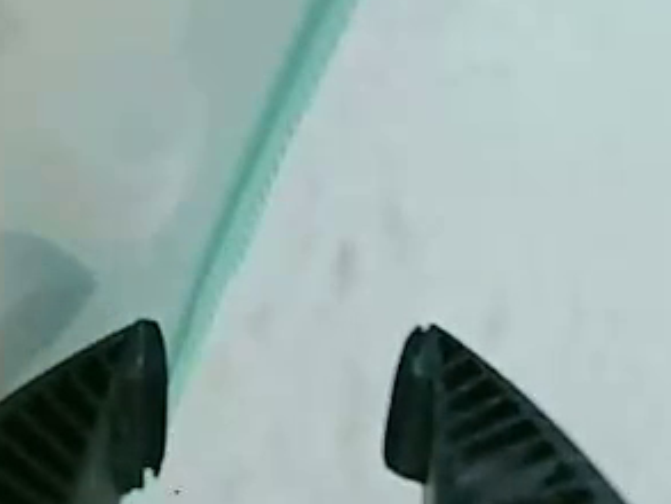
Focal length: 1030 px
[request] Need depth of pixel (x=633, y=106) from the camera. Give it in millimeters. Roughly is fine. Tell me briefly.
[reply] 375 mm.
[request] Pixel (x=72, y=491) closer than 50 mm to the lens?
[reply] No.
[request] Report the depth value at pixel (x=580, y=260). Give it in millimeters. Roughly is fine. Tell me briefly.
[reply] Maybe 325 mm.
